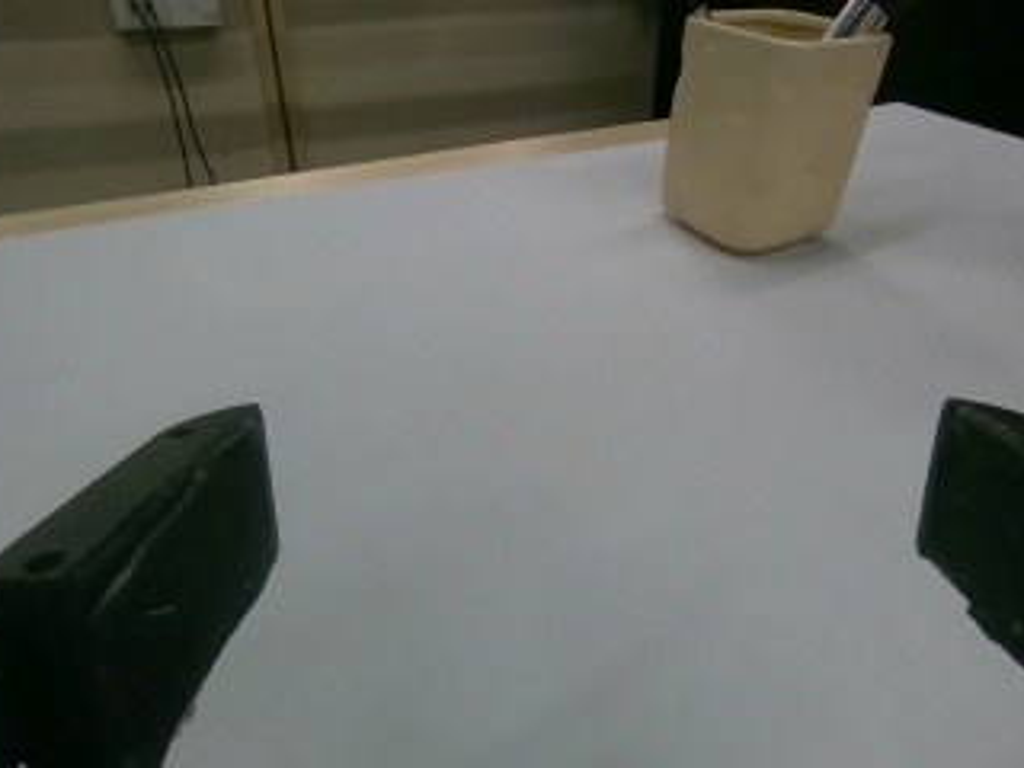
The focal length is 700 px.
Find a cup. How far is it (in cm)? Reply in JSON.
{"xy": [776, 88], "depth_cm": 32.4}
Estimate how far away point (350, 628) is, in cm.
18.7
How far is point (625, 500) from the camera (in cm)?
22.9
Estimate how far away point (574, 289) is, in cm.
34.3
